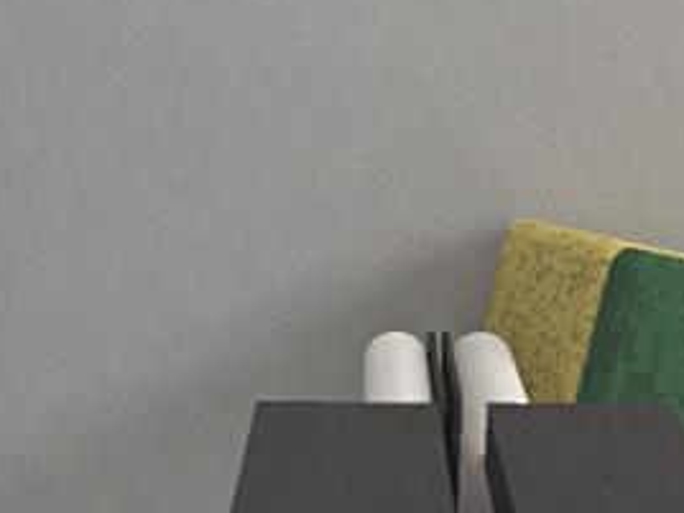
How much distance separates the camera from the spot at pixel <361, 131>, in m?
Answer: 0.146 metres
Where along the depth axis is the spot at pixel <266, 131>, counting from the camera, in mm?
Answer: 142 millimetres
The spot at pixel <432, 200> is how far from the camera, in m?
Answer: 0.151 metres
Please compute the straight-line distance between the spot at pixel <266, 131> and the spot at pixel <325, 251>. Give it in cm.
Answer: 2.0 centimetres
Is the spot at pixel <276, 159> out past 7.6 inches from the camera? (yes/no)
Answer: No
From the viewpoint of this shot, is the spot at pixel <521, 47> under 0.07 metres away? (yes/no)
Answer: No
